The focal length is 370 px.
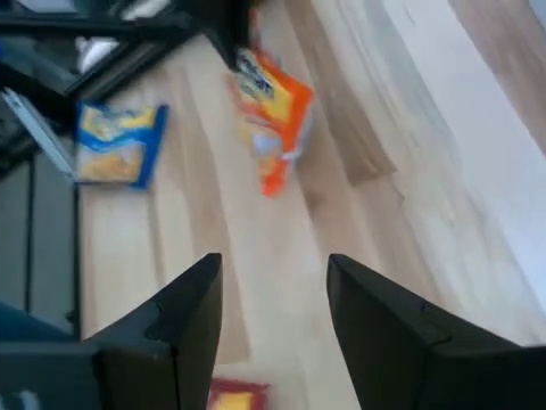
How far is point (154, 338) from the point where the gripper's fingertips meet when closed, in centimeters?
5.5

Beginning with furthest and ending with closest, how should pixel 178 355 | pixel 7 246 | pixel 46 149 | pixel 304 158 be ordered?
pixel 7 246
pixel 46 149
pixel 304 158
pixel 178 355

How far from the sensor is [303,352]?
30.9cm

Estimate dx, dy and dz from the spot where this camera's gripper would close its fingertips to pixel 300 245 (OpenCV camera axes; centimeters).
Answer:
(2.3, 1.7, 22.6)

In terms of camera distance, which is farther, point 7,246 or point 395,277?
point 7,246

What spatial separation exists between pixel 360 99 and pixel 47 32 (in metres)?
0.384

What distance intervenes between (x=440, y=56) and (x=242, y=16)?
176 mm

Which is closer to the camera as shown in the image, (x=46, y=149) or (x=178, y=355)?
(x=178, y=355)

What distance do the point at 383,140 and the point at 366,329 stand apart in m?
0.271

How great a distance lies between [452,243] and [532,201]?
0.190 feet

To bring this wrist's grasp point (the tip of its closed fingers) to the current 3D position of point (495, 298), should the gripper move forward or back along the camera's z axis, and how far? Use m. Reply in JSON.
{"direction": "forward", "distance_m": 0.152}

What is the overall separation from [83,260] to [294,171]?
314 mm

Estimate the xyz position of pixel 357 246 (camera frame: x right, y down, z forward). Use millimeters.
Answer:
(70, 35, 313)

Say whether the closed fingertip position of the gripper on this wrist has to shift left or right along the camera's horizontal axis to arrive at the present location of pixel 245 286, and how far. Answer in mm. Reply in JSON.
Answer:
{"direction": "left", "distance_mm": 29}

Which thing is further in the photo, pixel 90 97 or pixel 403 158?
pixel 90 97

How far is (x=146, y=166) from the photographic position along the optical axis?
17.33 inches

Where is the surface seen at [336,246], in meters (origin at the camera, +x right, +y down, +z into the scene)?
(0.053, 0.036, 0.321)

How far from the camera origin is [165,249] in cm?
40.9

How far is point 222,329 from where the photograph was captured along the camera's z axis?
1.145 ft

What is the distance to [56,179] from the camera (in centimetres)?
65.1

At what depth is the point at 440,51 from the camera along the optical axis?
324 mm

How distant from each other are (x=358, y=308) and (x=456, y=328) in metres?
0.022

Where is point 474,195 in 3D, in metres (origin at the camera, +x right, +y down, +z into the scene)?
(0.149, -0.007, 0.284)

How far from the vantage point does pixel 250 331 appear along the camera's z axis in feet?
1.099

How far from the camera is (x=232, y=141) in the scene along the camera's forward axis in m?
0.405

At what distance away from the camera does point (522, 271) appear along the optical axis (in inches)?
10.17

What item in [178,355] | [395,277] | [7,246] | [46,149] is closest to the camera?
[178,355]
